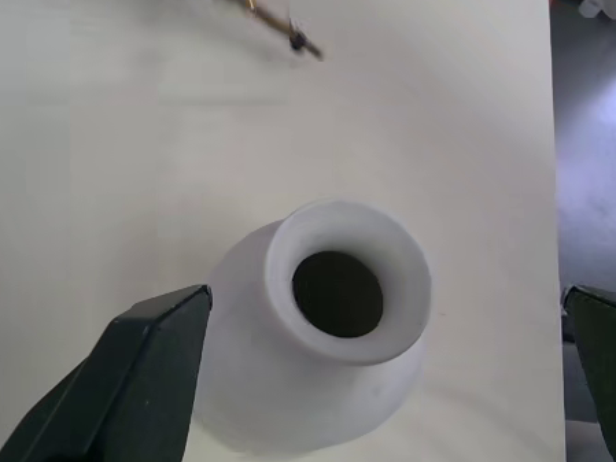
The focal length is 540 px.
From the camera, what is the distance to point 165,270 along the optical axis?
272 mm

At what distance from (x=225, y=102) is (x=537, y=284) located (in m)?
0.210

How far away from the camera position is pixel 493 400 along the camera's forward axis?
273mm

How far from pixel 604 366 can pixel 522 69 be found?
0.350 metres

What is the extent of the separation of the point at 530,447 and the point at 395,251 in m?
0.183

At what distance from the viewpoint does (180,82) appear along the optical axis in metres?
0.317

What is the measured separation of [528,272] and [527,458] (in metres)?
0.107

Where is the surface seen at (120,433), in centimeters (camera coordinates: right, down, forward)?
(-2.2, 2.4, 6.3)

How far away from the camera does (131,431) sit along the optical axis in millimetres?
66

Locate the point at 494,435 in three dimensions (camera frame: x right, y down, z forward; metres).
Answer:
(0.095, 0.104, 0.265)

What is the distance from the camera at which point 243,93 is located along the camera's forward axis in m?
0.323

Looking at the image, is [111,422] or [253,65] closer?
[111,422]

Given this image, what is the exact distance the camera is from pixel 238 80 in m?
0.326

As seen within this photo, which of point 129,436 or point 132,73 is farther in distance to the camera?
point 132,73

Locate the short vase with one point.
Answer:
[321, 343]

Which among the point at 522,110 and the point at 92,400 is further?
the point at 522,110

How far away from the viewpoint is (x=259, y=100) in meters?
0.323

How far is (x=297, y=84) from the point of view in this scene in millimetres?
333
